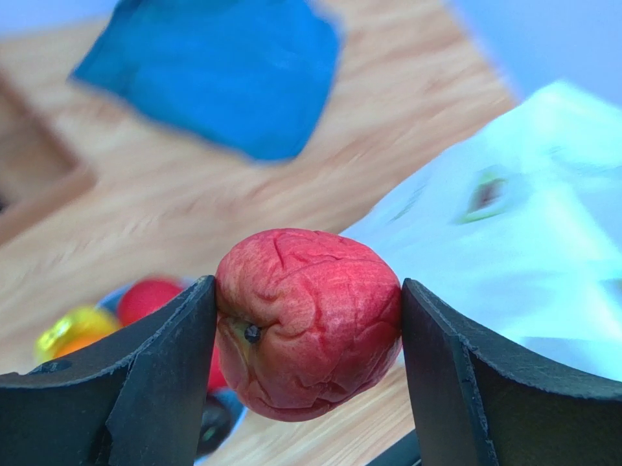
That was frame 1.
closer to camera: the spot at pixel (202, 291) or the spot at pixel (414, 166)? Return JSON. {"value": "spot at pixel (202, 291)"}
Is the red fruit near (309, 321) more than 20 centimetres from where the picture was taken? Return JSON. {"value": false}
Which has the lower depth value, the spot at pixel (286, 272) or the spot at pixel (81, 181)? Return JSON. {"value": "spot at pixel (286, 272)"}
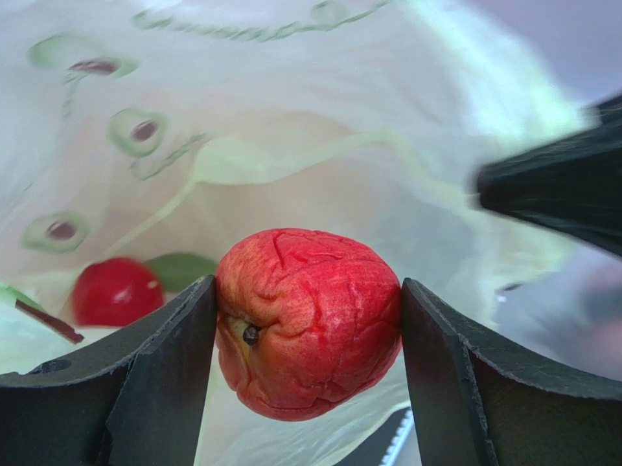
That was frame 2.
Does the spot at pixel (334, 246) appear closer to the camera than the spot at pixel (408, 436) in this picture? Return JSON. {"value": true}
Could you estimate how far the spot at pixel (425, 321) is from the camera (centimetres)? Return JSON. {"value_cm": 11.3}
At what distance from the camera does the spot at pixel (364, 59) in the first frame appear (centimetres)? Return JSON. {"value_cm": 71.6}
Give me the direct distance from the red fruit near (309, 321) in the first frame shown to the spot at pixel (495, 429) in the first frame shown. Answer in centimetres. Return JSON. {"value_cm": 5.5}
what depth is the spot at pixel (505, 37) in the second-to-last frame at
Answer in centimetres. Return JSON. {"value_cm": 80.0}
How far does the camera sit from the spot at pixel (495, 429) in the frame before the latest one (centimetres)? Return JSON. {"value_cm": 7.1}
